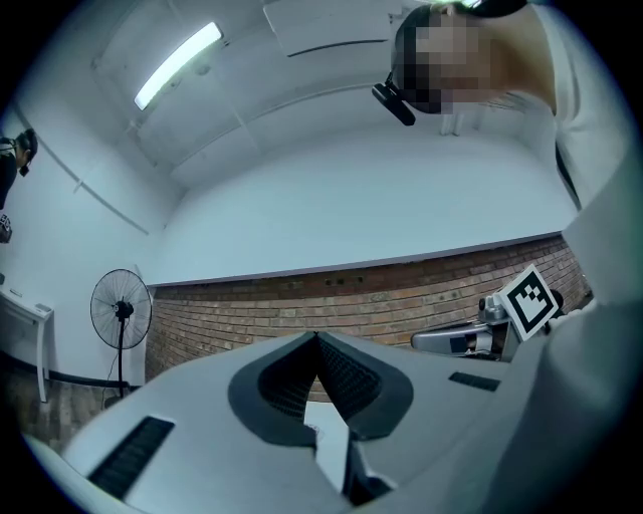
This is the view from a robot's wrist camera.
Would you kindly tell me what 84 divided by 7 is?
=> 84 divided by 7 is 12.
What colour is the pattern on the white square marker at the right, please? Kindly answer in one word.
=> Black
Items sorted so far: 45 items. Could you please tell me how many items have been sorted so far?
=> So far, 45 items have been sorted.
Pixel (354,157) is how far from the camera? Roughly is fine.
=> 127 cm
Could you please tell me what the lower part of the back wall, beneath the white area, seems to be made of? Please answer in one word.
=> Brick
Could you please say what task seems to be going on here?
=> A person seems to be using hand-held grippers to handle something at a white work surface.
